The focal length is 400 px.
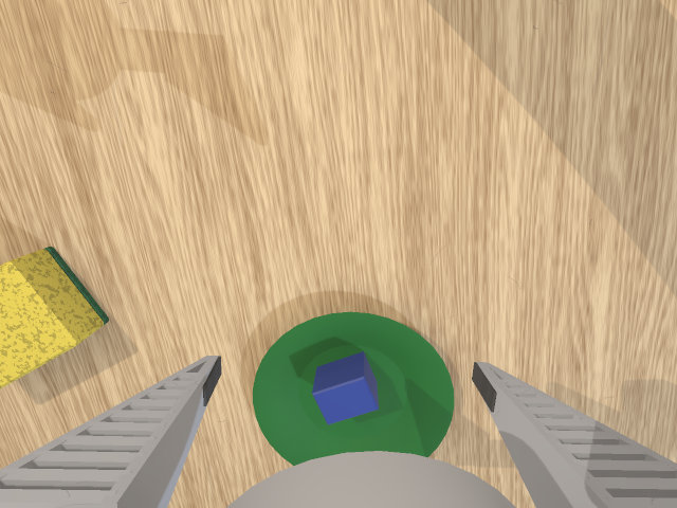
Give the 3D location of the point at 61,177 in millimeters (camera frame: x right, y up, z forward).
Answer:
(-198, 55, 286)

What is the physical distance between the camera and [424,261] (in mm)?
291

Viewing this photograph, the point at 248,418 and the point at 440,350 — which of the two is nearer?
the point at 440,350

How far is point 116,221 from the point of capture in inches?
11.56

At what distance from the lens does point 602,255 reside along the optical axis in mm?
283

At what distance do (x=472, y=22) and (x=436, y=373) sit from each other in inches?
9.36

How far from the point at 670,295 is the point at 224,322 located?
331 millimetres

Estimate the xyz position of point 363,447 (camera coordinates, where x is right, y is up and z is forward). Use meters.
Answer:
(0.021, -0.160, 0.332)

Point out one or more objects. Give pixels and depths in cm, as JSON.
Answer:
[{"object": "block", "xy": [345, 388], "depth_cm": 27.9}, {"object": "sponge", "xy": [41, 312], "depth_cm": 27.2}, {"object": "plate", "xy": [396, 374], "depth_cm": 31.4}]

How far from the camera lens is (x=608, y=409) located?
31.8 cm

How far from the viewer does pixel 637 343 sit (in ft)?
0.987

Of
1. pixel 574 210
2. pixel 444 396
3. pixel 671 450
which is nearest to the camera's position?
pixel 574 210

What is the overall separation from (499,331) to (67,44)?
1.182 ft

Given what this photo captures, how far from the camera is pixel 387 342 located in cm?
29.9

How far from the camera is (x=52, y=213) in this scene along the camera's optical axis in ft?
0.966

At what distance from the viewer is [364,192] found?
0.278m

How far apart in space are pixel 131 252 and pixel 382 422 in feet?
0.782
